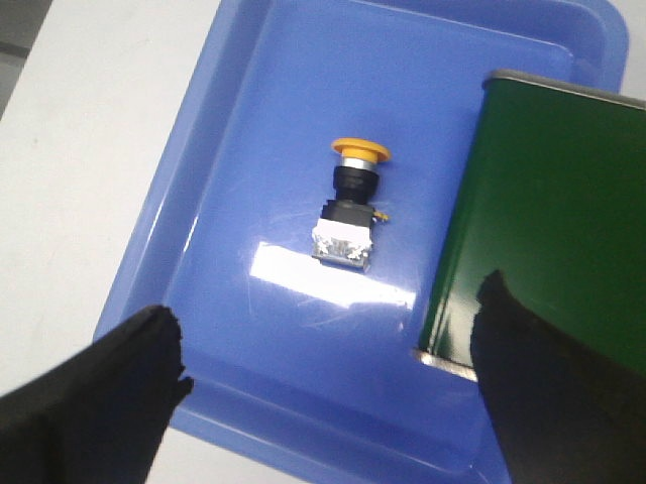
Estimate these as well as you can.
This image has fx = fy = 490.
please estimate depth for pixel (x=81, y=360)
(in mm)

83mm.

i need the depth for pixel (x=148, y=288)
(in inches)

12.5in.

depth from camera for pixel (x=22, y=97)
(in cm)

37.1cm.

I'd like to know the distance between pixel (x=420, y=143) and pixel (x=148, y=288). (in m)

0.201m.

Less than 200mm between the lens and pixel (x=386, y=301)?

No.

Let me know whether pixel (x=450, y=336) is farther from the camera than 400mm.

No.

